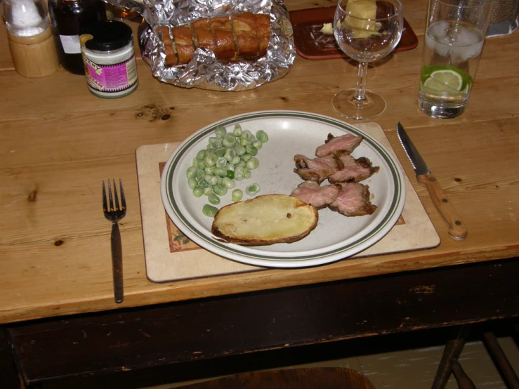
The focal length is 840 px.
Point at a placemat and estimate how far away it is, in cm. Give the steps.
Pixel: (207, 264)
Endpoints: (144, 226), (430, 224)
Size in pixels = sqrt((430 - 144)**2 + (226 - 224)**2) = 286 px
Actual size ~ 31.1 cm
Distance from the camera = focal length * actual size / size in pixels = 840 * 31.1 / 286 = 91.3 cm
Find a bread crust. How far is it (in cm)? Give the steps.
Pixel: (218, 37)
Endpoints: (164, 44), (270, 31)
Size in pixels = sqrt((270 - 164)**2 + (44 - 31)**2) = 107 px
Actual size ~ 14.1 cm
Distance from the camera = focal length * actual size / size in pixels = 840 * 14.1 / 107 = 110.7 cm
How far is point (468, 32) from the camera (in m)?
1.05
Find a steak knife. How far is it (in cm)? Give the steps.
Pixel: (432, 187)
Endpoints: (397, 125), (463, 239)
Size in pixels = sqrt((463 - 397)**2 + (239 - 125)**2) = 132 px
Actual size ~ 14.9 cm
Distance from the camera = focal length * actual size / size in pixels = 840 * 14.9 / 132 = 94.8 cm
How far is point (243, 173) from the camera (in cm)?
97.3
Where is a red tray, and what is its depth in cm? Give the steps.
Pixel: (326, 43)
Endpoints: (294, 31), (416, 41)
Size in pixels = sqrt((416 - 294)**2 + (41 - 31)**2) = 122 px
Actual size ~ 17.6 cm
Distance from the camera = focal length * actual size / size in pixels = 840 * 17.6 / 122 = 121.2 cm
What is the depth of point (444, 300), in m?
0.96
